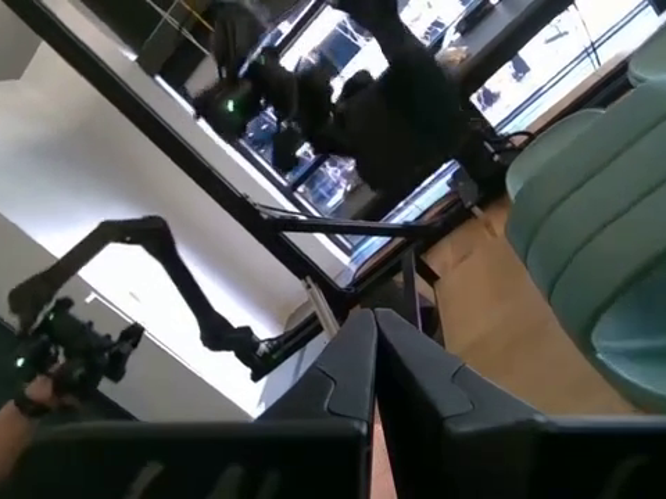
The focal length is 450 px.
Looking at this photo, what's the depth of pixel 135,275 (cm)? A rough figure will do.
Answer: approximately 284 cm
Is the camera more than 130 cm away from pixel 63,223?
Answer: yes
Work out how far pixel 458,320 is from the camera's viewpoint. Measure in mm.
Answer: approximately 289 mm
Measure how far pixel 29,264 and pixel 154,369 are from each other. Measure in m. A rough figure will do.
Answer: approximately 0.94 m
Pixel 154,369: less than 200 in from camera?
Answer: yes
